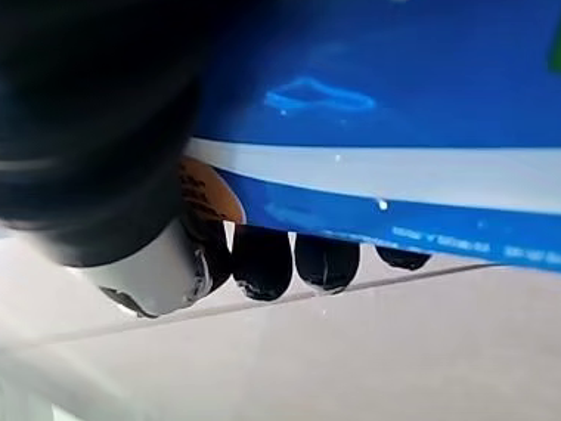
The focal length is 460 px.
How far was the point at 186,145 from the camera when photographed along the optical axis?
0.263 feet

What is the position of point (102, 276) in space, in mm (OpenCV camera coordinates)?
(-37, 14, 98)

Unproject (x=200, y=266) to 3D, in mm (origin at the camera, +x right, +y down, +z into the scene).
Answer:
(-19, 13, 110)

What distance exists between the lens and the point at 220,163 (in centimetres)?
8.2

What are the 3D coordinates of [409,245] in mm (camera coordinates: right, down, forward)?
(20, 6, 73)

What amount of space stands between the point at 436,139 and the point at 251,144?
29 millimetres

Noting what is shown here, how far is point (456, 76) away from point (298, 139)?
0.91 inches

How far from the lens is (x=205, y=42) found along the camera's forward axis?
0.072 metres

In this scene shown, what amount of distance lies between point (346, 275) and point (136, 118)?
0.281ft

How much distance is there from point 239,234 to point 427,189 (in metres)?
0.068

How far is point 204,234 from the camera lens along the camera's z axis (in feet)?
0.351

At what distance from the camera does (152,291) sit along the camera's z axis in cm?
10.5

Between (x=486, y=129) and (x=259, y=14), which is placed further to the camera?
(x=259, y=14)

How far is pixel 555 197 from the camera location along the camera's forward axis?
0.193 ft

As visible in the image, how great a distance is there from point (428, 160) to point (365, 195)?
11mm

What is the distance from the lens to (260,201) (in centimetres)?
8.8

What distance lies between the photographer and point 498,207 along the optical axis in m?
0.063

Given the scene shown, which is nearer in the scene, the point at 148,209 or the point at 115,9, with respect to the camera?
the point at 115,9

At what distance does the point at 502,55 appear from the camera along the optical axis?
2.28 inches

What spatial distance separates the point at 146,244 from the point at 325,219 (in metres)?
0.035
